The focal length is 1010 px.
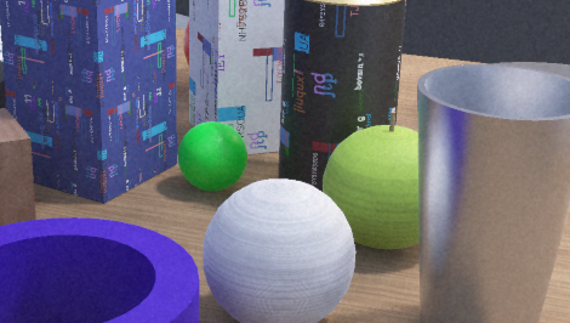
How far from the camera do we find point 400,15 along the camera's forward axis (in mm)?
536

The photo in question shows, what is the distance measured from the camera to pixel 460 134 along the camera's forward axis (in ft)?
1.270

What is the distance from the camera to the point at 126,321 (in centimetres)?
35.7

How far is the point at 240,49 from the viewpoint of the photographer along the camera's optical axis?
0.607m

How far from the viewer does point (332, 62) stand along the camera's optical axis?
20.81 inches

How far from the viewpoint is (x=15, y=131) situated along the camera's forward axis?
52.2cm

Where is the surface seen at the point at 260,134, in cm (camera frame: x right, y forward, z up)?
(-1.6, 63.3, 1.7)

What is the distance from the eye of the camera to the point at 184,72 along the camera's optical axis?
0.792 meters

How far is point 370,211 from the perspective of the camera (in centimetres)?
49.0

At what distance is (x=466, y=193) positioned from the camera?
0.396 m

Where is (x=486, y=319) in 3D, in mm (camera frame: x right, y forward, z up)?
(84, 418, -66)
